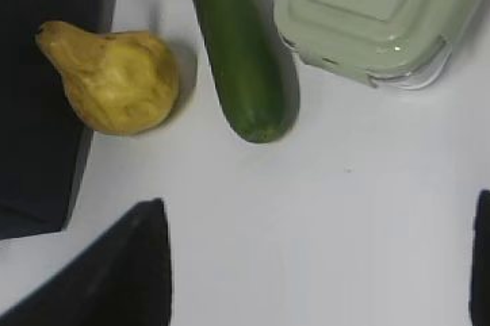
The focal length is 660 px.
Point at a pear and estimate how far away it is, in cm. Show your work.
Pixel: (118, 77)
Edges: (61, 76), (191, 88)
Apparent size = sqrt((191 - 61)^2 + (88 - 76)^2) = 131 px
True size ≈ 8.1 cm
Depth = focal length * true size / apparent size = 660 * 8.1 / 131 = 40.8 cm
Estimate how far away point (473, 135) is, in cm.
35.3
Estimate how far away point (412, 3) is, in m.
0.332
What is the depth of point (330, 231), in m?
0.363
